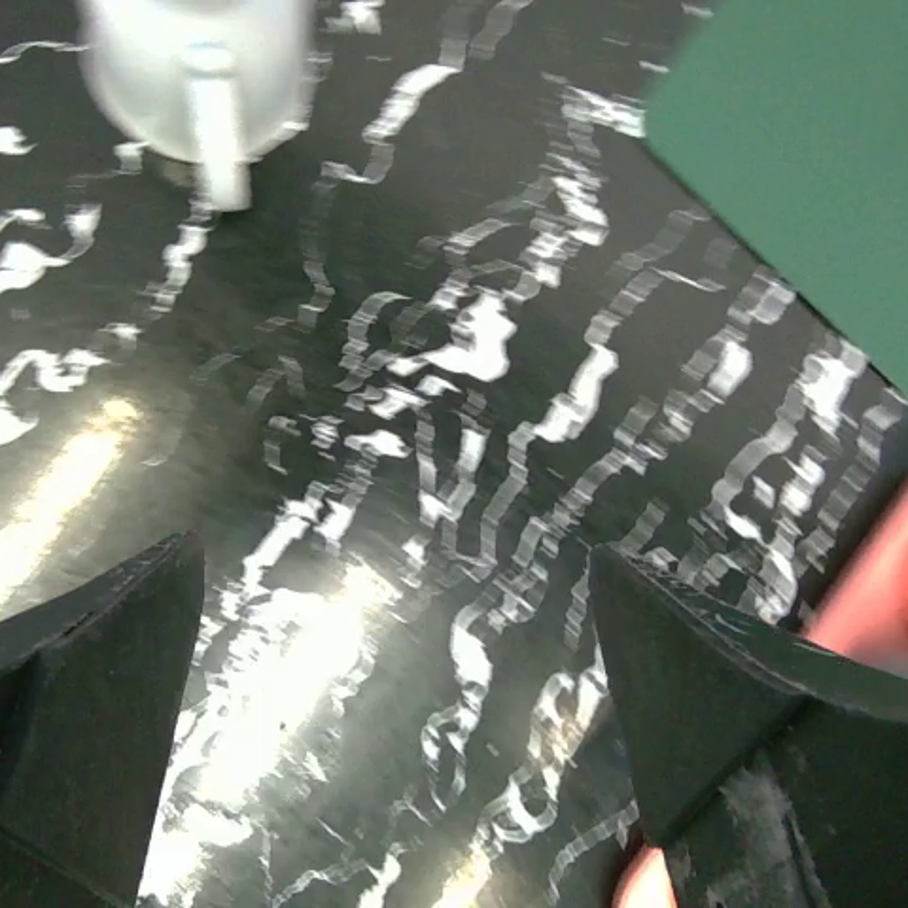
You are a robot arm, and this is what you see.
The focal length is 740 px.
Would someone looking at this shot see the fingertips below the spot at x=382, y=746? No.
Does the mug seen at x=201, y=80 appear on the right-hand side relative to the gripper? No.
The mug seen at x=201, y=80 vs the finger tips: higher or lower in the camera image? In the camera image, the mug seen at x=201, y=80 appears higher than the finger tips.
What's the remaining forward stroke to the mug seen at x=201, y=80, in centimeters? That'd be 16.0 cm.
